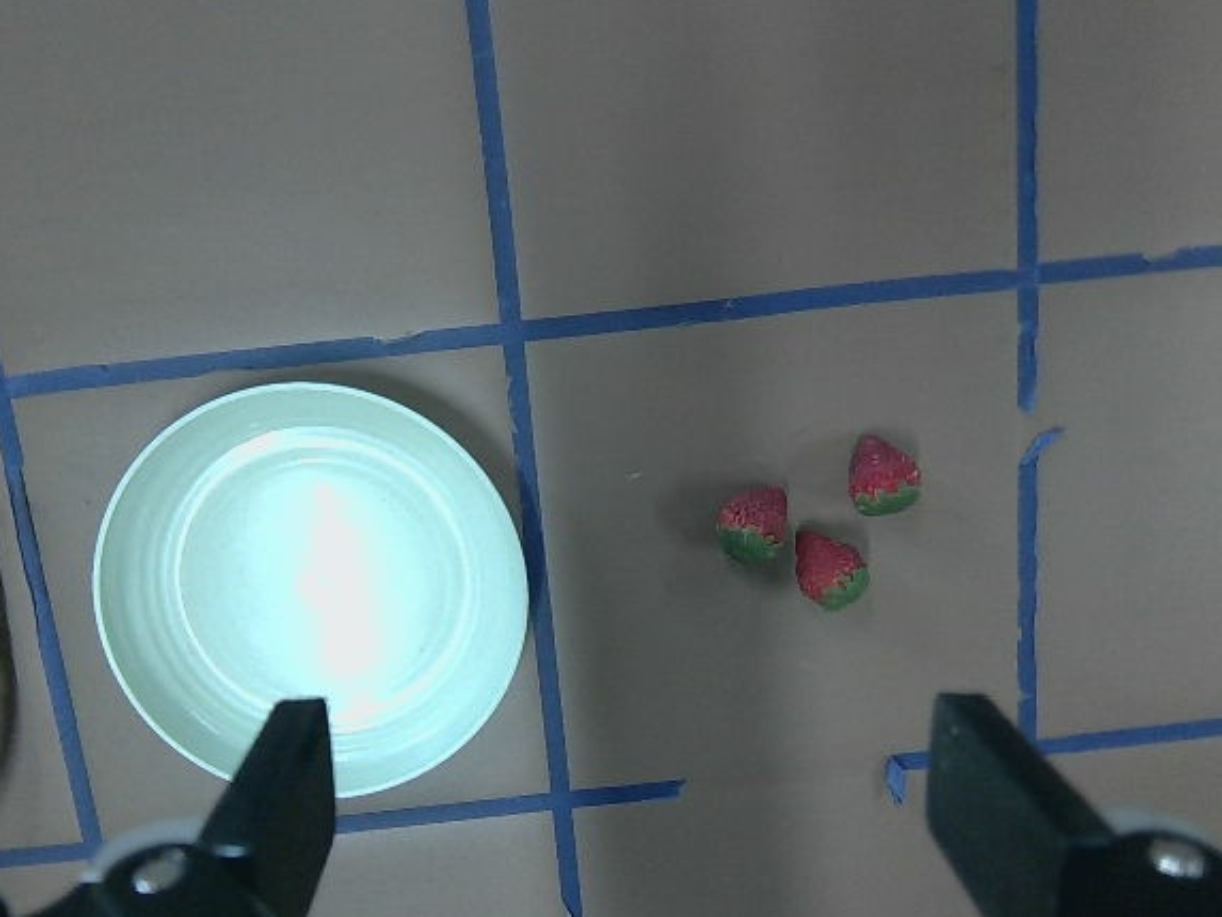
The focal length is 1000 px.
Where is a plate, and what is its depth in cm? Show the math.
Pixel: (306, 542)
Edges: (97, 552), (524, 621)
Apparent size = sqrt((524 - 97)^2 + (621 - 552)^2) = 433 px
Physical size ≈ 19.6 cm
Distance from the camera = focal length * physical size / apparent size = 1000 * 19.6 / 433 = 45.3 cm
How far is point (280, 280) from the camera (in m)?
0.448
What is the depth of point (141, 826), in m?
0.498
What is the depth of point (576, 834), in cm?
50.8
